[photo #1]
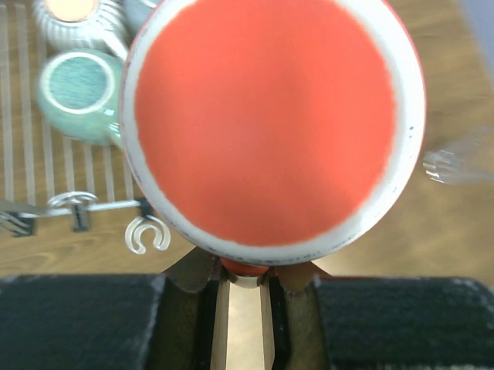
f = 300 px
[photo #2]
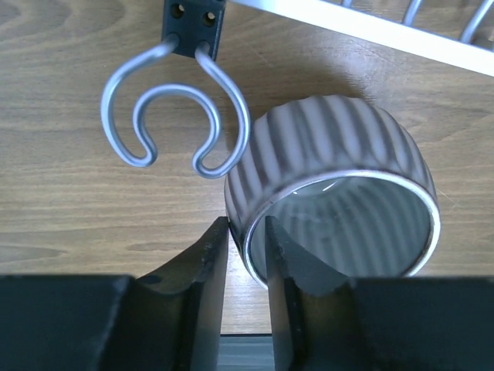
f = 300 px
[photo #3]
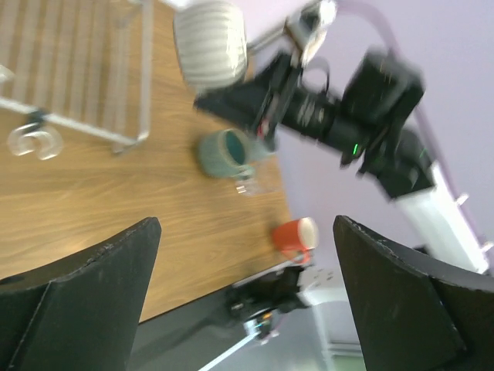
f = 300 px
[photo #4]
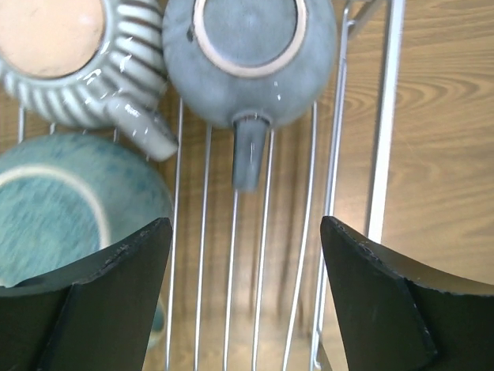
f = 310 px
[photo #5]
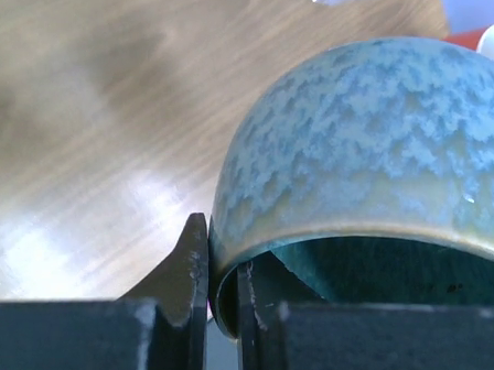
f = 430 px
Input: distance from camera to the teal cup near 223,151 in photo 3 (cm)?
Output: 63.8 centimetres
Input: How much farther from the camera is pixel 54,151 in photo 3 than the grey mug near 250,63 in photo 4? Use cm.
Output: 31.3 centimetres
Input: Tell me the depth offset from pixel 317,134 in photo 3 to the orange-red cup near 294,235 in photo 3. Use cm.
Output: 42.3 centimetres
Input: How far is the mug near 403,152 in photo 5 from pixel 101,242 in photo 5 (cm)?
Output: 29.7 centimetres
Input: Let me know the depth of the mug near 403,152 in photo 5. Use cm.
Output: 9.1 centimetres
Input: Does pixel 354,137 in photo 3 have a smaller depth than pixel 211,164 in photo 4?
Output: nope
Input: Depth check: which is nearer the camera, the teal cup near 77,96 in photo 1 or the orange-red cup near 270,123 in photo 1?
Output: the orange-red cup
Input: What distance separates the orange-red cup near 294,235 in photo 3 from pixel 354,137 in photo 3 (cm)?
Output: 46.8 centimetres
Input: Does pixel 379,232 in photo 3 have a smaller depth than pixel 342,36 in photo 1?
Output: nope
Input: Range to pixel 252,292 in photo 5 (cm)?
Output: 8.4 centimetres
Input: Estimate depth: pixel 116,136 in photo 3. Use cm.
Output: 47.5 centimetres
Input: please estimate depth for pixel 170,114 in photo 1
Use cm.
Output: 8.3 centimetres
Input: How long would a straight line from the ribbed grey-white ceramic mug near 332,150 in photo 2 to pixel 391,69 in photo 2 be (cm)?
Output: 8.3 centimetres
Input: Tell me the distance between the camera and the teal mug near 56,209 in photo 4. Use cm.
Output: 15.3 centimetres
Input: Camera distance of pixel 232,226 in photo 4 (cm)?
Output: 27.5 centimetres
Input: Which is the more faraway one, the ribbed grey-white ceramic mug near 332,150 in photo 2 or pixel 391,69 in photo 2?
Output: pixel 391,69 in photo 2
